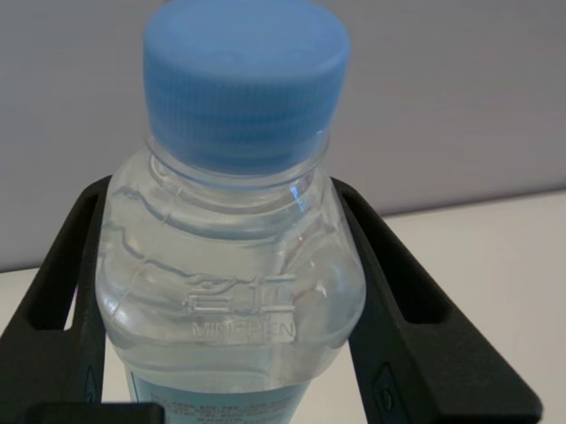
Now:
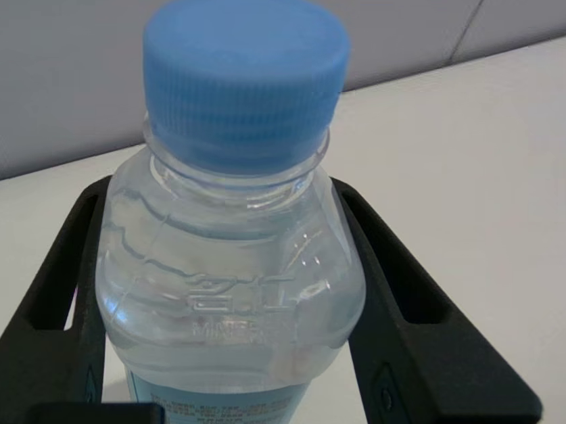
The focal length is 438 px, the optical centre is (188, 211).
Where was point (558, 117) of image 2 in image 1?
out of view
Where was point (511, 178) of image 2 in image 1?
out of view
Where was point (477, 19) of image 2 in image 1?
out of view
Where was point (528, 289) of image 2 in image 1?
out of view
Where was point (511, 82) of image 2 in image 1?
out of view
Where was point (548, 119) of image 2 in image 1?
out of view
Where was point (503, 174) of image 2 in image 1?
out of view
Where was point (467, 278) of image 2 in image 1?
out of view
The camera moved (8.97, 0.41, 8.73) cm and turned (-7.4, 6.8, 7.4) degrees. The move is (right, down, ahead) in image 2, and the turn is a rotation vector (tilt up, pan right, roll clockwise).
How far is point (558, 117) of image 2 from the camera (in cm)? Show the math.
In image 1: out of view, so can't triangulate
Estimated depth ≈ 35.5 cm
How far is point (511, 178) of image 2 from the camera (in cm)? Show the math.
In image 1: out of view, so can't triangulate
Estimated depth ≈ 31.0 cm
